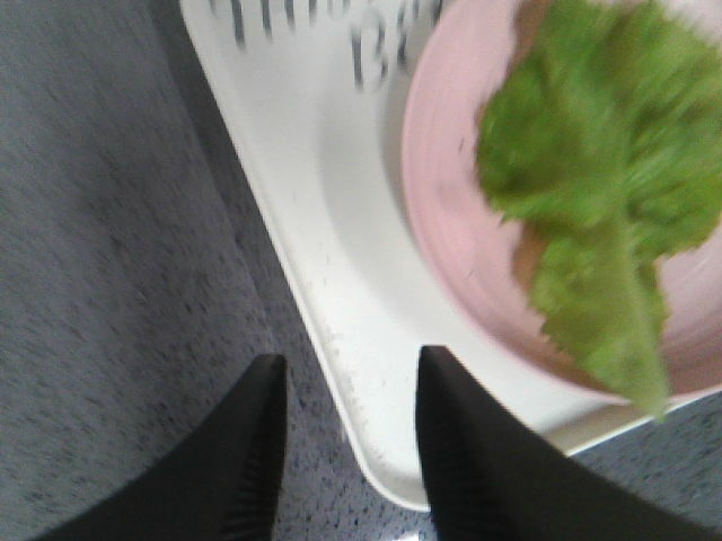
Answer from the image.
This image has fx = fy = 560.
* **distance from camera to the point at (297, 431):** 24.3 centimetres
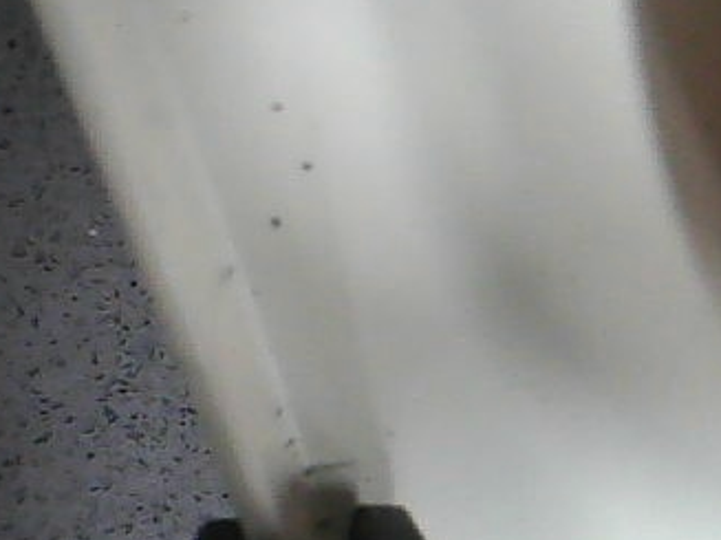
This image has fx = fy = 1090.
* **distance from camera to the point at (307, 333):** 13.5 centimetres
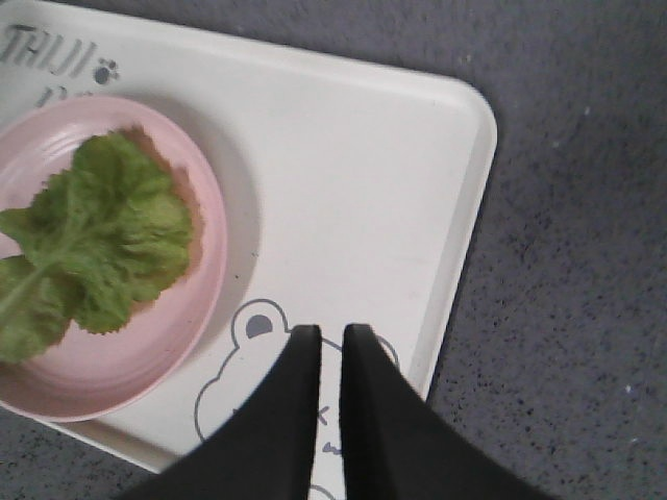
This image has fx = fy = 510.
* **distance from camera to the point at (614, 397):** 26.2 centimetres
